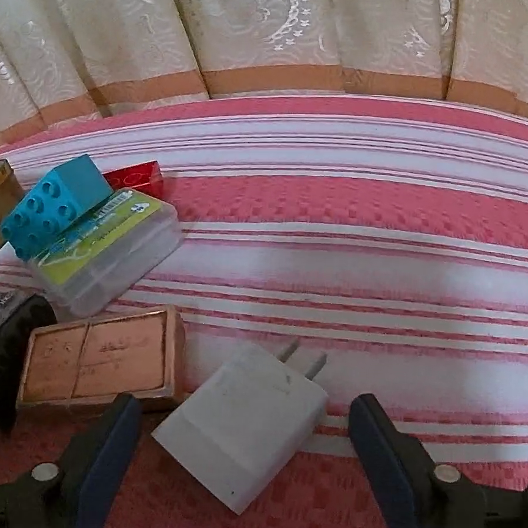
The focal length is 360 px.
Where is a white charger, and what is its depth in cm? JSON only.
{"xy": [243, 426], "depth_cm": 10.5}
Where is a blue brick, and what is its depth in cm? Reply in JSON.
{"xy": [56, 204], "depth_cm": 17.2}
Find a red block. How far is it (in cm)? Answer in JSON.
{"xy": [135, 176], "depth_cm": 21.9}
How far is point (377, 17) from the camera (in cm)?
25.8
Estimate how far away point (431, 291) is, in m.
0.15
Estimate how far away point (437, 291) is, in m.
0.15
